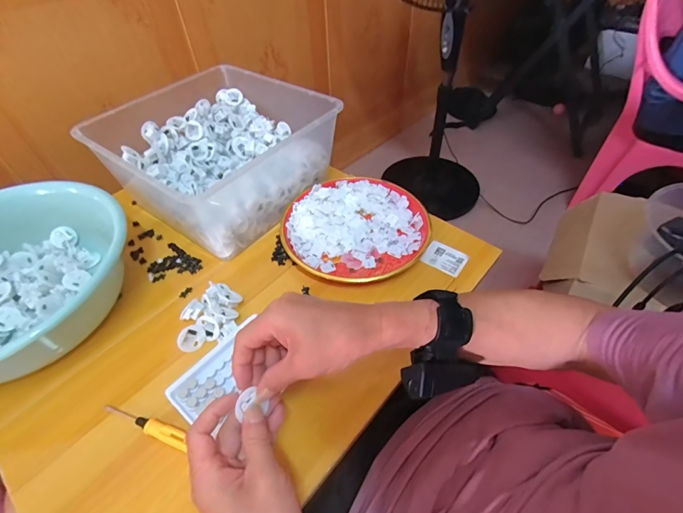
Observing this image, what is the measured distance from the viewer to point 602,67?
1.41 meters

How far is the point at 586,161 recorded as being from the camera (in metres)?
1.29

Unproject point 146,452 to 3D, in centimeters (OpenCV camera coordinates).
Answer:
(-19.5, 19.6, 36.4)

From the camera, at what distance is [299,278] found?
1.701ft

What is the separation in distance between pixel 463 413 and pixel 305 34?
947 millimetres

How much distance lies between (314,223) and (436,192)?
801mm

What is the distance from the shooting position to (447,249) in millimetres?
534

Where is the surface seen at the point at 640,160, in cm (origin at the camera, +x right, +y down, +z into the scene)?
(80.0, -25.7, 97.3)

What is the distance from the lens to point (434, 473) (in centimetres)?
33.9

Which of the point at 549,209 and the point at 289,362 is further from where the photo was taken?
the point at 549,209

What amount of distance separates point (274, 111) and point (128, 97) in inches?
13.22

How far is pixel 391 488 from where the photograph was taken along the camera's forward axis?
351 millimetres

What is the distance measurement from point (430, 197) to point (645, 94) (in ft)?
1.96

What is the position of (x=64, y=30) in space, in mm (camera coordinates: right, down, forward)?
(-475, -387, 622)

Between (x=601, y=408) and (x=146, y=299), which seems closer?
(x=601, y=408)

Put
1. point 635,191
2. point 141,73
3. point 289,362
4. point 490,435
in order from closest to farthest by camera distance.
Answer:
point 289,362, point 490,435, point 141,73, point 635,191

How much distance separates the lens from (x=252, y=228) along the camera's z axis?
21.17 inches

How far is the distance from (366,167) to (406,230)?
110.2 centimetres

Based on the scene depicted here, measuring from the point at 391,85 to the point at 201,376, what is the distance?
132.5cm

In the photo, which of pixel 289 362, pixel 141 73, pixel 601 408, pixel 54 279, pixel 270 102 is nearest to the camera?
pixel 289 362

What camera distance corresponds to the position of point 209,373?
407 mm

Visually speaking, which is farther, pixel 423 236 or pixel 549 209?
pixel 549 209

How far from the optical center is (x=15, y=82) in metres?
0.62
